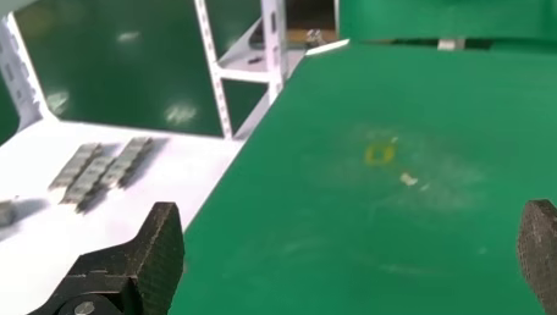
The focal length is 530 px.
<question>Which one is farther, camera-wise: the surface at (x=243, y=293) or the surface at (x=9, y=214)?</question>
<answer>The surface at (x=9, y=214).</answer>
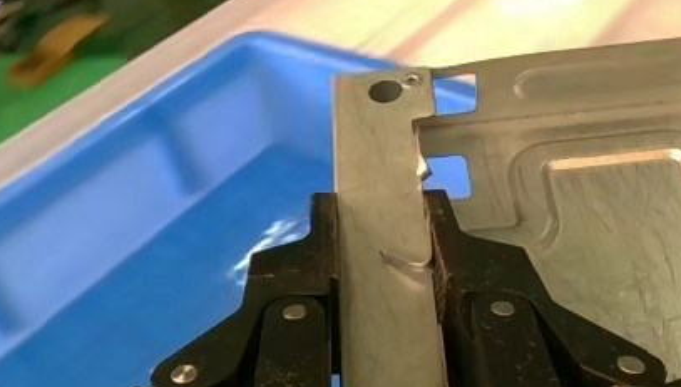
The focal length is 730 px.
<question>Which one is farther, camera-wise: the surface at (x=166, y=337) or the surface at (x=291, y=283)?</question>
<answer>The surface at (x=166, y=337).</answer>
